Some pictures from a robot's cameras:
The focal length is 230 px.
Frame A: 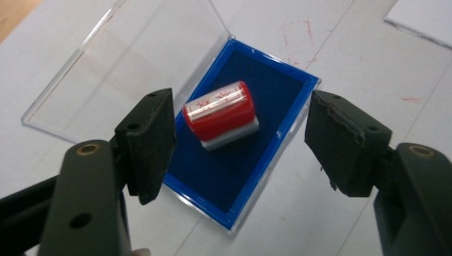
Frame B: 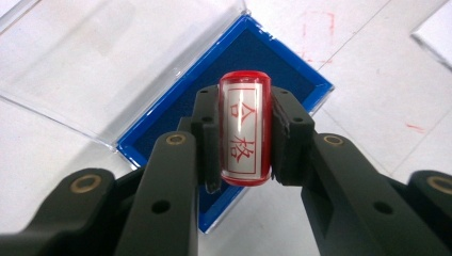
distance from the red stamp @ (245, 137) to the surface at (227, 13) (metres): 0.130
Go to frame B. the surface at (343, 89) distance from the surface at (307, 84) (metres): 0.036
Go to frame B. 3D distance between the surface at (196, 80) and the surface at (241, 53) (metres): 0.037
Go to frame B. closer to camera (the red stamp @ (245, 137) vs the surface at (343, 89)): red stamp @ (245, 137)
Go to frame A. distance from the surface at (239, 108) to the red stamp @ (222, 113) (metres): 0.010
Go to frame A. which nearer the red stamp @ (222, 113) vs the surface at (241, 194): red stamp @ (222, 113)
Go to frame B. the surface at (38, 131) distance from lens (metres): 0.169
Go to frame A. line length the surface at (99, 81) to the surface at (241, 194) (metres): 0.174
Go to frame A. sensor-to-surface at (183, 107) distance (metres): 0.133
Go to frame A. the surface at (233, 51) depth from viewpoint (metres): 0.198
